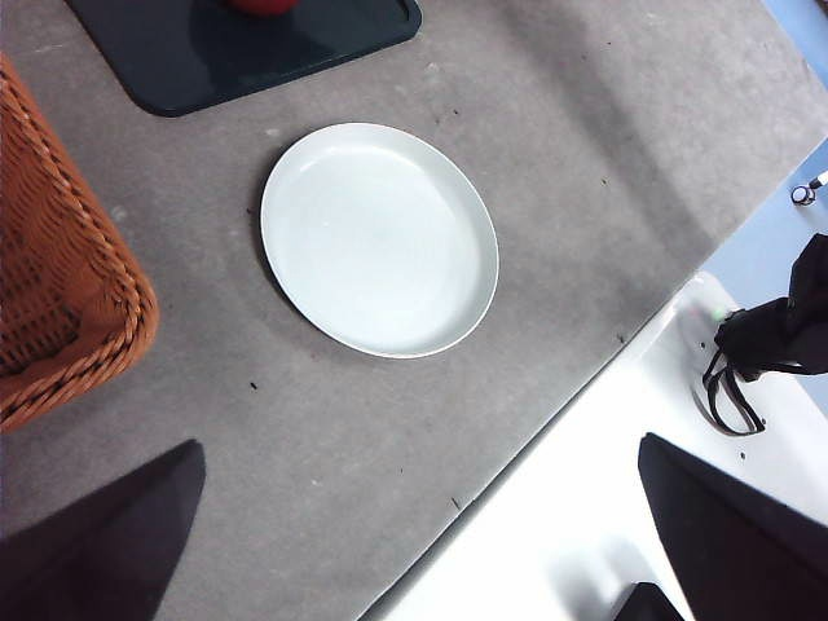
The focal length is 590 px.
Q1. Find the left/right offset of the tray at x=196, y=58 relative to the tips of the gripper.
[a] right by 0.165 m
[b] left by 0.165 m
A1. b

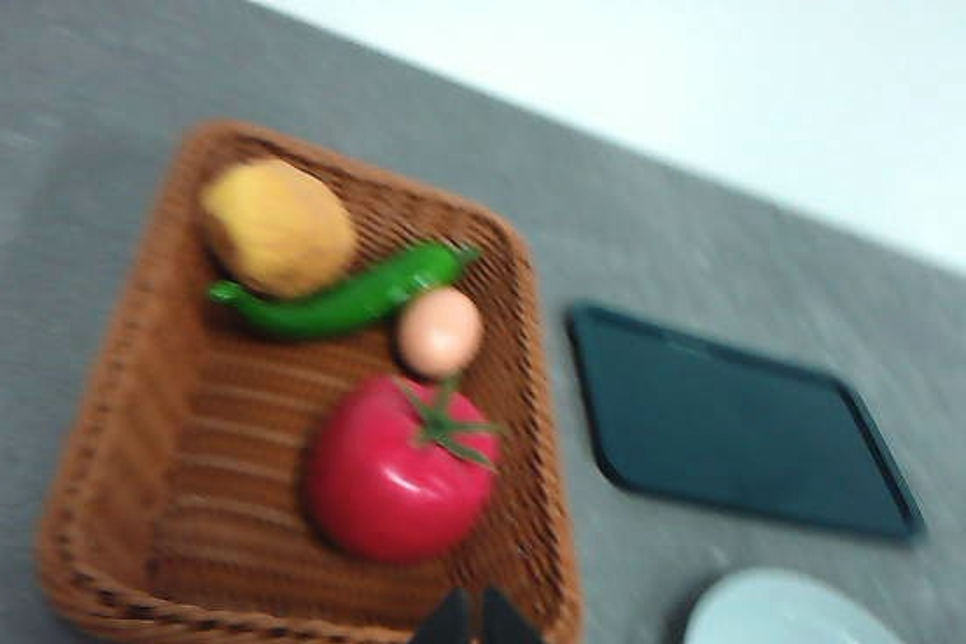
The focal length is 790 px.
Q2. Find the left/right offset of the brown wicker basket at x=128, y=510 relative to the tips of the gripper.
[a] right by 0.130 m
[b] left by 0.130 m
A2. b

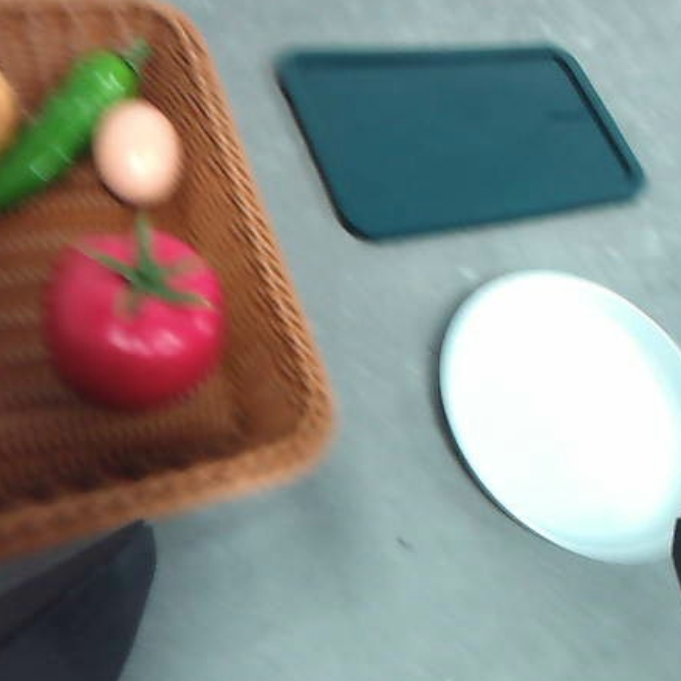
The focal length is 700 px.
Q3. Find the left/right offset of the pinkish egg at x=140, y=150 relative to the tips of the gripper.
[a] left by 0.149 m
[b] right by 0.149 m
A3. a

